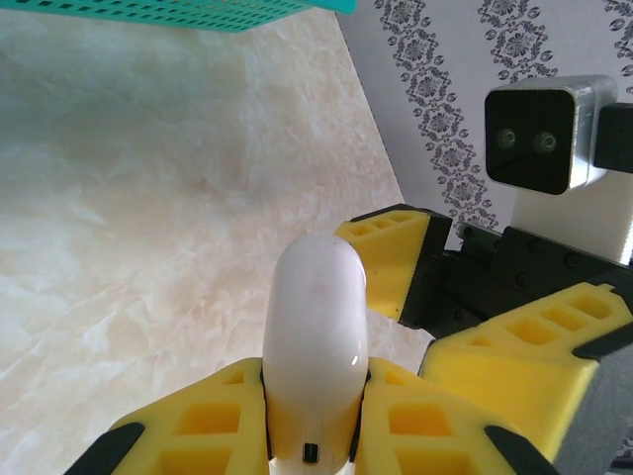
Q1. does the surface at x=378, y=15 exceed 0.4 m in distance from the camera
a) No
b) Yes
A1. b

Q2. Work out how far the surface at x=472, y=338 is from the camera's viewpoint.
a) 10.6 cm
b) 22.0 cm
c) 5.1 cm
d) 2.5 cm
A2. a

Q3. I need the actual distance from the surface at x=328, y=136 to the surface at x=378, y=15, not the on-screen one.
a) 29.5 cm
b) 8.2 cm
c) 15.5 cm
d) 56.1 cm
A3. a

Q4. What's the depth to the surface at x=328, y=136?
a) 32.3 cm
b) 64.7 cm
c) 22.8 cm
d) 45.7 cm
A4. d

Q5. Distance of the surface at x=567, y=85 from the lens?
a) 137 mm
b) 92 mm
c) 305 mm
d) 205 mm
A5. a

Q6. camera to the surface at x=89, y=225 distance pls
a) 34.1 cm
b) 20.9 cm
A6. b

